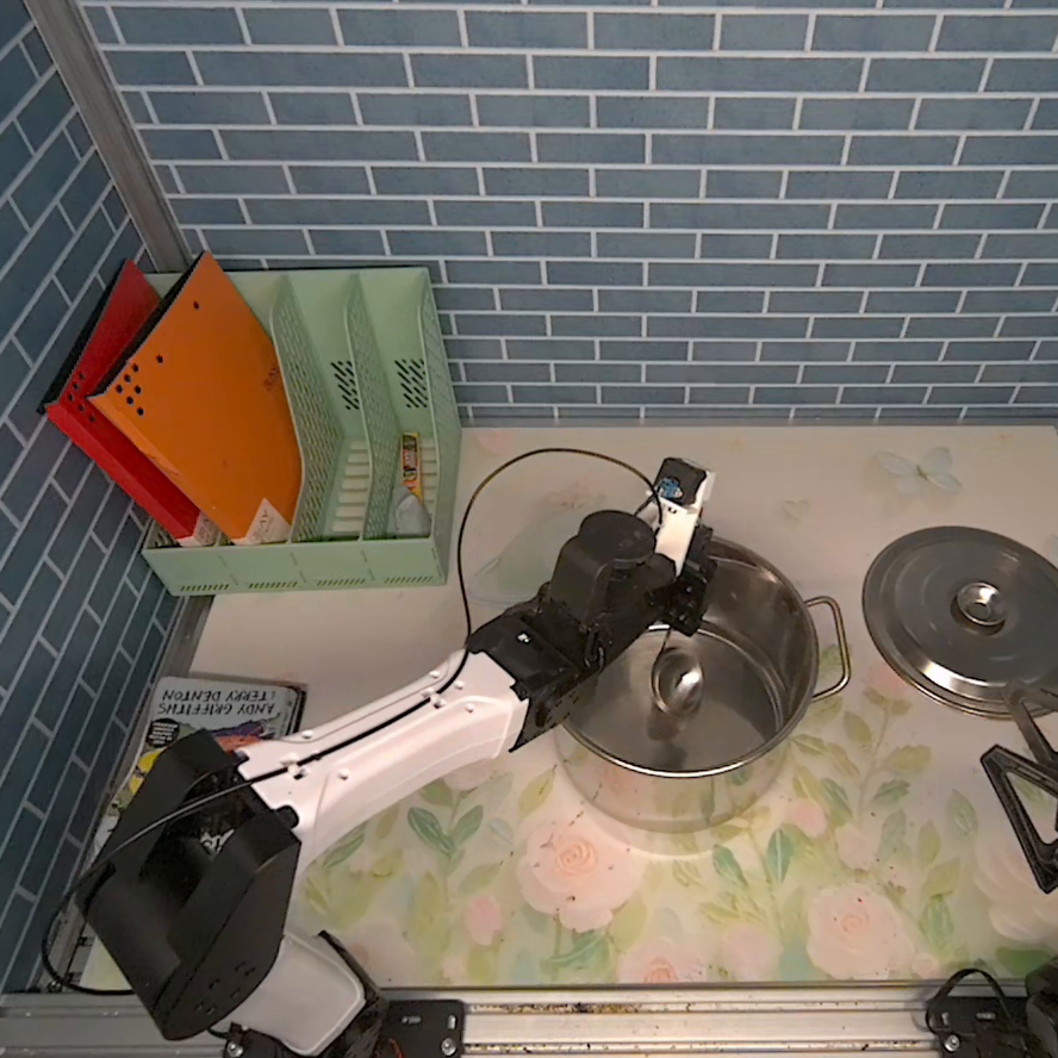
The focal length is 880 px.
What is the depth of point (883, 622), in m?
1.03
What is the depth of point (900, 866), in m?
0.86
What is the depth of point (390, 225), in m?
1.03
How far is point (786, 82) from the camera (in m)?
0.90
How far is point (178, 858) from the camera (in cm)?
46.7
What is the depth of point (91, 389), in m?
0.83
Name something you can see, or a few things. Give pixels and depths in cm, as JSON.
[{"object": "steel pot lid", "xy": [978, 622], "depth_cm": 100.8}, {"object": "orange folder", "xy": [206, 392], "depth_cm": 102.6}, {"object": "green file organizer", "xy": [369, 374], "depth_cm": 111.4}, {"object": "red folder", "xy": [69, 405], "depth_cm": 84.0}]
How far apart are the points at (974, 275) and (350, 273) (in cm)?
75.1
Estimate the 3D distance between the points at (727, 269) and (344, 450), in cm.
56.5
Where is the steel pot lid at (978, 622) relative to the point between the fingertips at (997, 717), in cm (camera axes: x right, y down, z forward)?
16.4, 0.3, 45.4
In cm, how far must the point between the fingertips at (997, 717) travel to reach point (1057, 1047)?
31.0
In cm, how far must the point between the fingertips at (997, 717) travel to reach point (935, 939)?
37.5
